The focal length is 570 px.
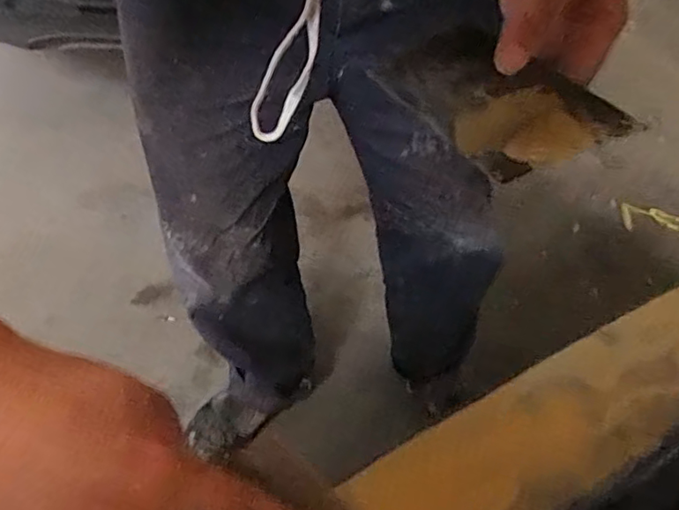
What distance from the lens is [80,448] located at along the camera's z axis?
0.198 m

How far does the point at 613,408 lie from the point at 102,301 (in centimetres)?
105.2

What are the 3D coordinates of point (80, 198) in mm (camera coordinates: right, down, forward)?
(-620, -136, 1370)

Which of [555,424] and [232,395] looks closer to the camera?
[555,424]

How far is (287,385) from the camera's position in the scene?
89.7 centimetres

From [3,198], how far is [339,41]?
117.3 cm

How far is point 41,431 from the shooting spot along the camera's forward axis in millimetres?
199

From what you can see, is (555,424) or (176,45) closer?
(555,424)

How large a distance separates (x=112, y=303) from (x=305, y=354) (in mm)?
460

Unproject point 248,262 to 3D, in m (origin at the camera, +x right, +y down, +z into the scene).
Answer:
(-0.110, 0.009, 0.690)

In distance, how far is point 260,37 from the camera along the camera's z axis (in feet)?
1.681

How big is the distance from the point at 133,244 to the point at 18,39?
0.476 metres

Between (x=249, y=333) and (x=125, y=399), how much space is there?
0.569 meters

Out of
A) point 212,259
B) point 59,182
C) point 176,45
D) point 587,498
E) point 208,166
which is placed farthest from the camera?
point 59,182

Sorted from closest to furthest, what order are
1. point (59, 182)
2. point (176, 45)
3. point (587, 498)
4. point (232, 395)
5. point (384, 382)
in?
point (587, 498) < point (176, 45) < point (232, 395) < point (384, 382) < point (59, 182)

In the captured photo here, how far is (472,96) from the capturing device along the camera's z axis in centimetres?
30.0

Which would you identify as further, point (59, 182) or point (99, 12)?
point (59, 182)

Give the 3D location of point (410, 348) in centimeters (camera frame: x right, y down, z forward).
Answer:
(11.2, 14.6, 89.9)

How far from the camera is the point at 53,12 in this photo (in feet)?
3.820

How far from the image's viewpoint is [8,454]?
0.194m

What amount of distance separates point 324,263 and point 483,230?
1.919 ft

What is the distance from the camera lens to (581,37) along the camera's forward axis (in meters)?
0.302

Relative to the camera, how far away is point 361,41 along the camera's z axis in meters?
0.538
